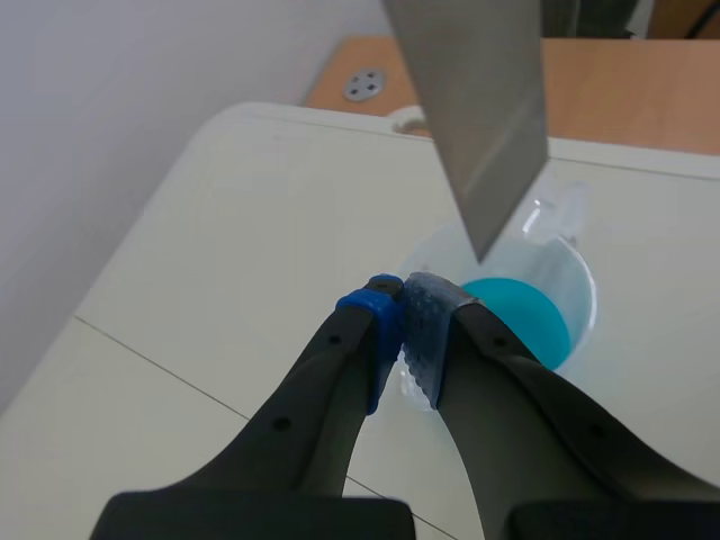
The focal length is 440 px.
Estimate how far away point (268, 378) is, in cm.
32.9
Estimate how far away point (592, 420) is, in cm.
6.5
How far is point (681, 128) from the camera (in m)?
0.53
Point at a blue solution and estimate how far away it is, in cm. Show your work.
Pixel: (519, 304)
Edges: (489, 278), (570, 354)
Size in pixels = √((570 − 489)² + (354 − 278)²) = 111 px
Real size ≈ 6.3 cm
Distance = focal length × real size ÷ size in pixels = 440 × 6.3 ÷ 111 = 25.0 cm
